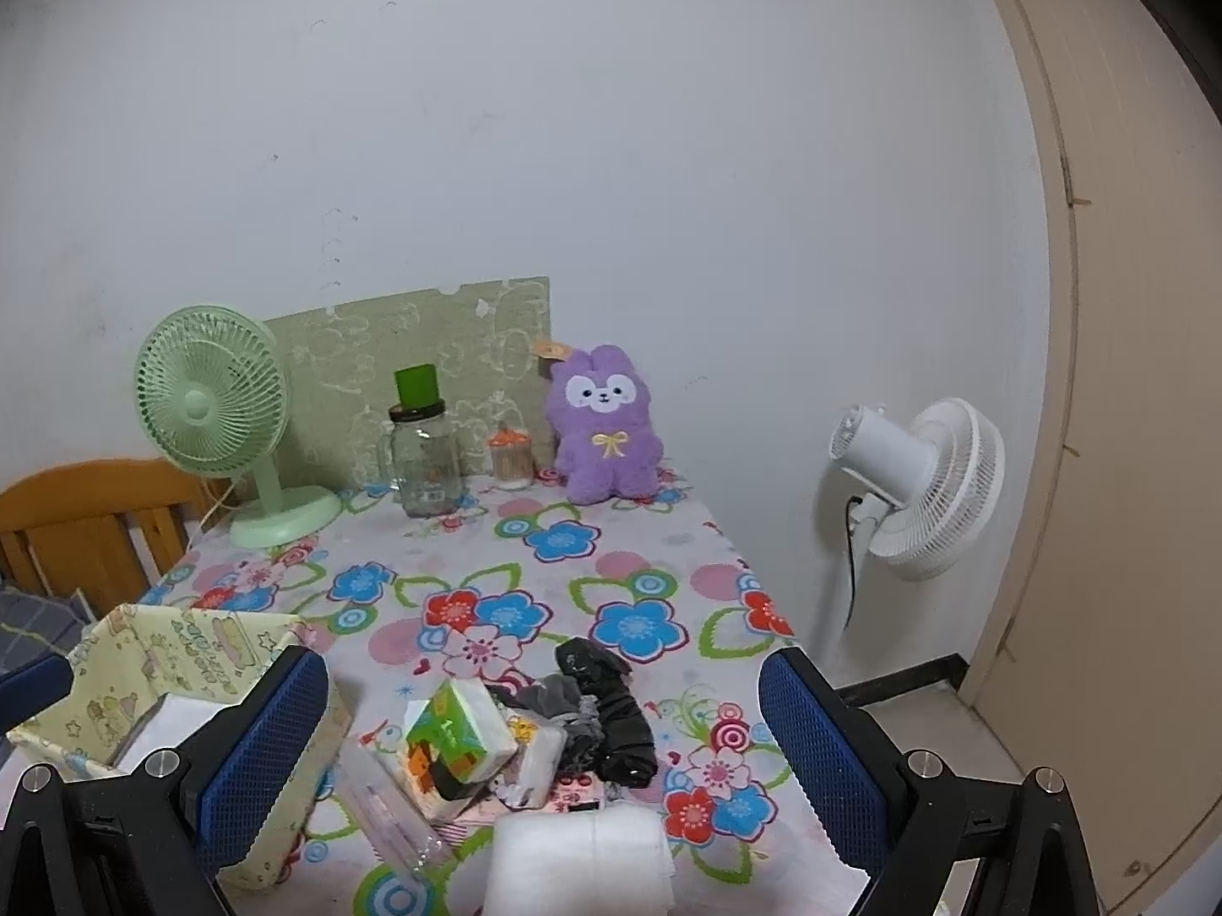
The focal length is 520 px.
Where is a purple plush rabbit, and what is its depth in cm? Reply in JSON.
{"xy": [610, 452], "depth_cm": 63.0}
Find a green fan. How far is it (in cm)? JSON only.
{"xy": [210, 380], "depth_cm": 48.6}
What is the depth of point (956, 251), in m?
0.639
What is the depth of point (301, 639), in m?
0.288
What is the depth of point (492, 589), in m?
0.488
